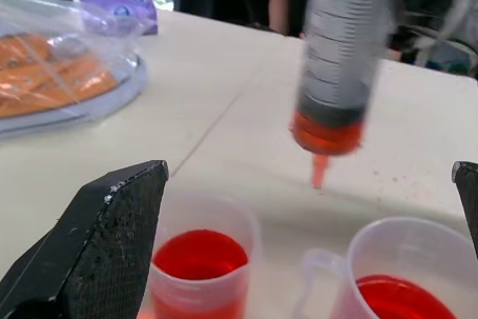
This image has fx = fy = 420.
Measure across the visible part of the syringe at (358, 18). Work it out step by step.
True span ≈ 4.0 cm
Opposite edges: (309, 4), (392, 28)
Apparent span = √((392 − 309)² + (28 − 4)²) = 86 px
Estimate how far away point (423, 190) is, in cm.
43.3
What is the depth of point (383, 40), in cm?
19.2
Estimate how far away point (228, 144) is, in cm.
46.5
